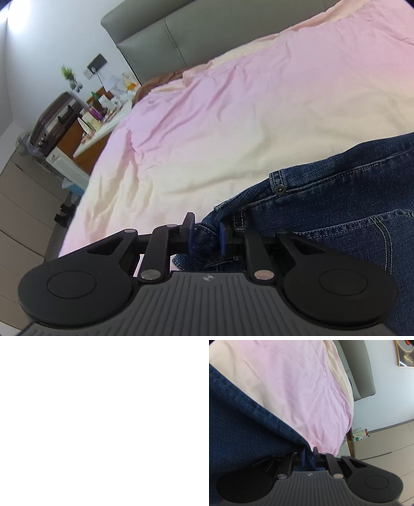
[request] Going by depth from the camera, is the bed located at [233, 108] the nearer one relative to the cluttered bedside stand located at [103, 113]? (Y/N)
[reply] Y
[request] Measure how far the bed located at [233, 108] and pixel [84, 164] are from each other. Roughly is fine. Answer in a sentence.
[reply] The 3D distance between the bed located at [233, 108] and pixel [84, 164] comes to 1179mm.
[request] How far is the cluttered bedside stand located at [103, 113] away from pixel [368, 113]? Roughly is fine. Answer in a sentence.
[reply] The segment joining the cluttered bedside stand located at [103, 113] and pixel [368, 113] has a length of 1276mm.
